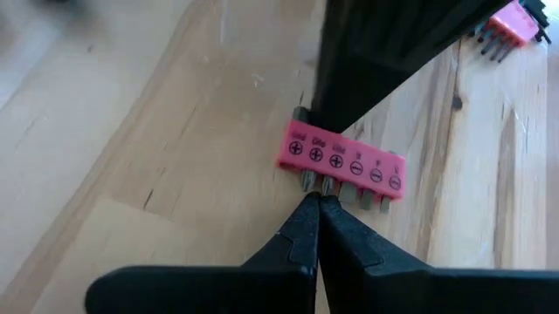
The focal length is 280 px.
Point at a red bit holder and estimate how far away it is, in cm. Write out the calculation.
Position in the image: (317, 151)
Edge pixels: (283, 141), (404, 180)
Apparent size = sqrt((404 - 283)^2 + (180 - 141)^2) = 127 px
Real size: about 4.6 cm
Depth = focal length * real size / apparent size = 280 * 4.6 / 127 = 10.1 cm
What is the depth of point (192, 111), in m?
0.098
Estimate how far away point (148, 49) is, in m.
0.101
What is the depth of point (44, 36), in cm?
9.9
